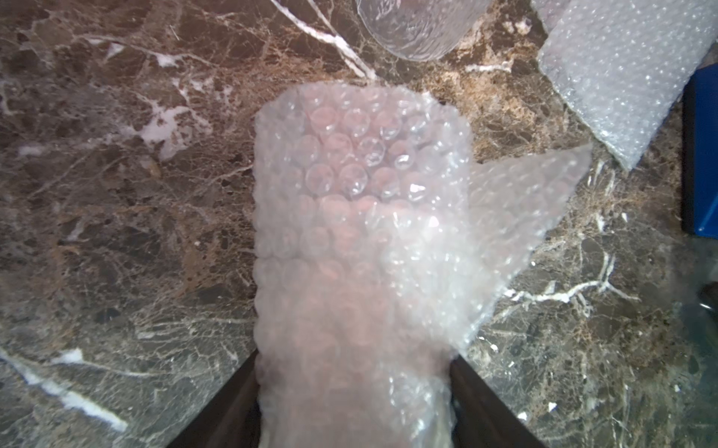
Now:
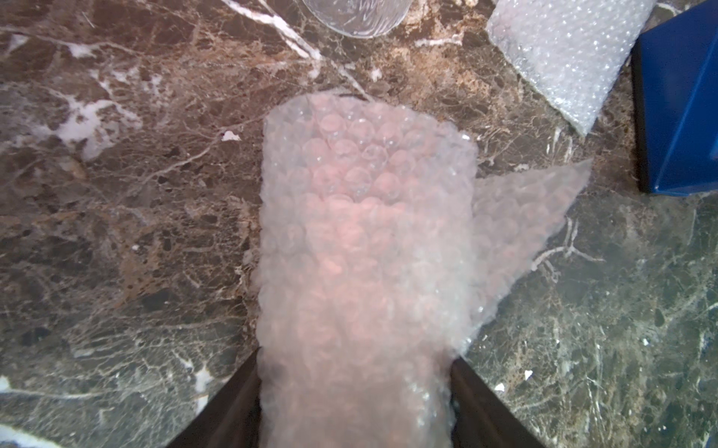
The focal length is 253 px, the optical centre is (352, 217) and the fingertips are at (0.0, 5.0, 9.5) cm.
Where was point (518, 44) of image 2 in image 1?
[568, 74]
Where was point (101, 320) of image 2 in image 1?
[162, 307]
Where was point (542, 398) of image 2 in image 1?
[564, 432]
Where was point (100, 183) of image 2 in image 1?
[172, 182]
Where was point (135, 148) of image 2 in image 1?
[204, 152]
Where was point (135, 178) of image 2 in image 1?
[202, 180]
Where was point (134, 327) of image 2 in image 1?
[190, 317]
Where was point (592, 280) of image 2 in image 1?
[625, 318]
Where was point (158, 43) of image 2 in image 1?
[232, 57]
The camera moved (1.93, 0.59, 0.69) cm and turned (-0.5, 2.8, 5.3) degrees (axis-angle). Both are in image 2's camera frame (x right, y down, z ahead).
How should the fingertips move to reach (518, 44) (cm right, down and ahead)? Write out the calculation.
In image 1: (568, 74)
Lens distortion: small, but non-square pixels can throw off triangulation
Depth by eye ≈ 20.2 cm
Right of the camera ≈ 13.4 cm
Down from the camera ≈ -13.0 cm
Offset = (right, down, depth) − fingertips = (13.4, -13.0, 20.2) − (0.0, 5.0, 9.5) = (13.4, -18.0, 10.7) cm
Between the fingers? no
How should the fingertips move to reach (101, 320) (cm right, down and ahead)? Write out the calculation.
In image 1: (162, 307)
Lens distortion: small
Without the rotation = (162, 307) rotated by (0.5, -2.8, -5.3) degrees = (152, 326)
Disparity in x = 152 − 101 = 51 px
Pixels from centre = 152 − 352 = -200 px
Depth = (focal length × move right − pixels from centre × move ahead) ÷ disparity = (253 × 1.93 − (-200) × 0.69) ÷ 51 = (488.29 − (-138)) ÷ 51 = 626.29 ÷ 51 = 12.3 cm
Right of the camera ≈ -12.3 cm
Down from the camera ≈ 4.7 cm
Offset = (right, down, depth) − fingertips = (-12.3, 4.7, 12.3) − (0.0, 5.0, 9.5) = (-12.3, -0.3, 2.8) cm
Between the fingers? no
